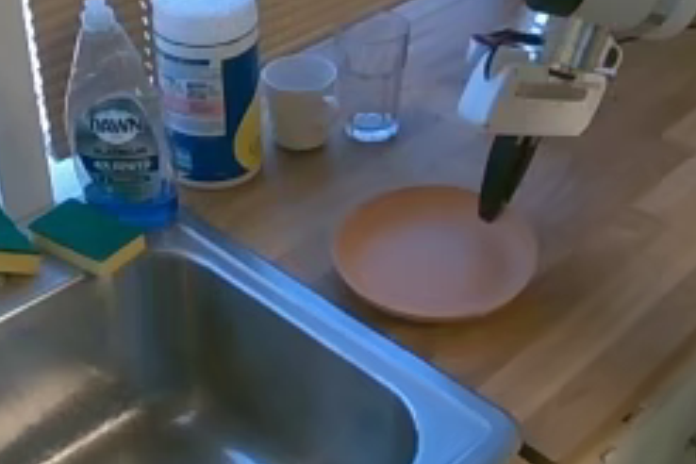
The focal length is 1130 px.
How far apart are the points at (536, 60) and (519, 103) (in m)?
0.042
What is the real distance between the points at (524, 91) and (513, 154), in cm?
7.2
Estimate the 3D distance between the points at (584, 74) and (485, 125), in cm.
14.0
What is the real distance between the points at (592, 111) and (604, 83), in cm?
3.4
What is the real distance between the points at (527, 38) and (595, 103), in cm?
15.4
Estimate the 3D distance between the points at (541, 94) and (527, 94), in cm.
2.6
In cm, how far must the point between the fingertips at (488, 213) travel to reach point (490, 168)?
5.0
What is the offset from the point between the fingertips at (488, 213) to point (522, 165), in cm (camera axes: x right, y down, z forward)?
3.1, -4.9, -1.5
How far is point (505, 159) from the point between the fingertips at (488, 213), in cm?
6.5
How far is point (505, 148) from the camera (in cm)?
110.1
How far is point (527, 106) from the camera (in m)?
1.068
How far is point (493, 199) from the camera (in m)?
1.119
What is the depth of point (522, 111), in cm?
106.4
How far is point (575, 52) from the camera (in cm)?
105.0
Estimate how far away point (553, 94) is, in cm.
109.8
